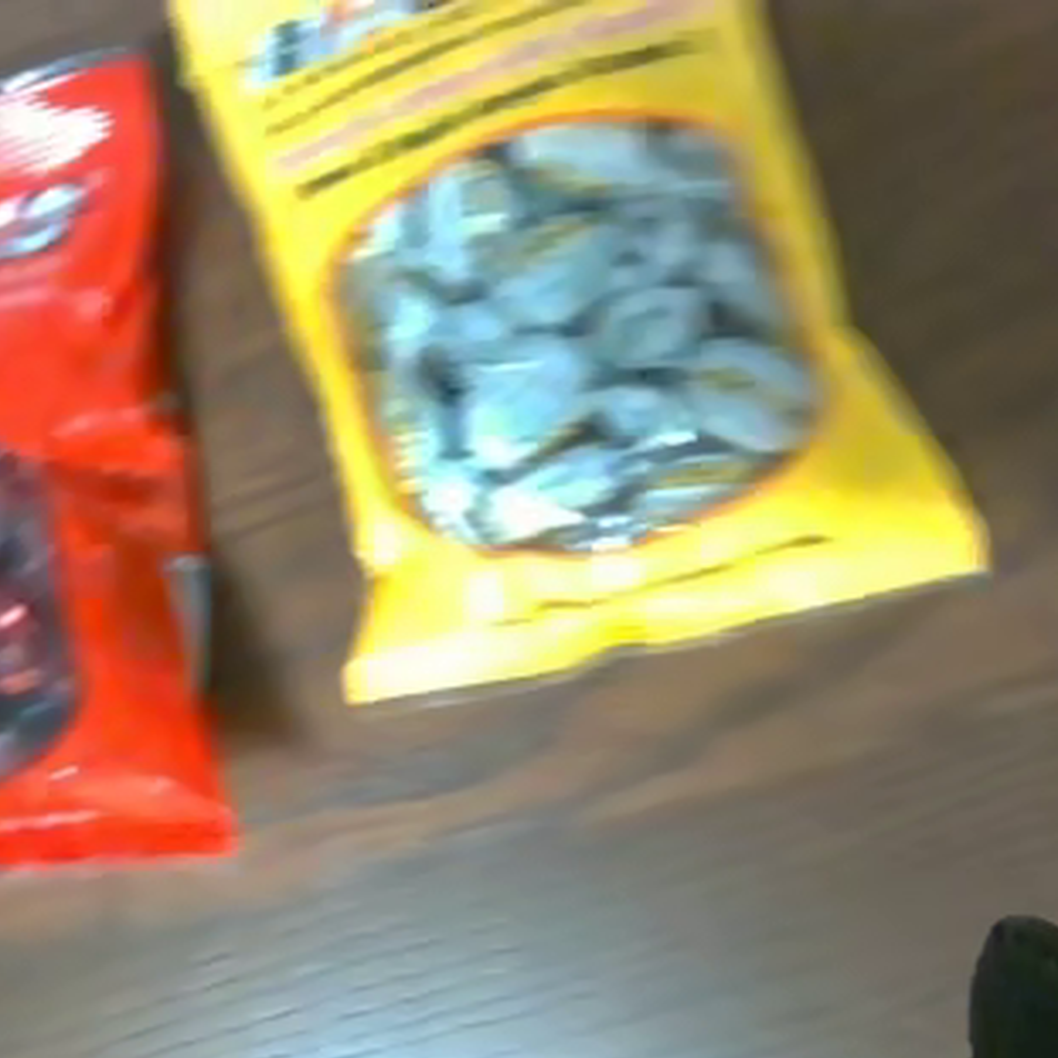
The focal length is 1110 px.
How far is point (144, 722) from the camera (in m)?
0.209
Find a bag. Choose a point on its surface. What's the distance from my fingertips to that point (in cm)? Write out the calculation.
Where the fingertips would meet: at (416, 1012), depth ~ 9.5 cm
Bag: at (644, 471), depth ~ 19.4 cm
Ahead = object depth - fingertip depth = 19.4 - 9.5 = 9.9 cm
Right of the fingertips ~ 4.0 cm
Down from the fingertips ~ -5.9 cm
Distance = sqrt(ahead**2 + right**2 + down**2) = sqrt(9.9**2 + 4.0**2 + (-5.9)**2) = 12.2 cm
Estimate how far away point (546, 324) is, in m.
0.198
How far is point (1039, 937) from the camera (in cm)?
8.8
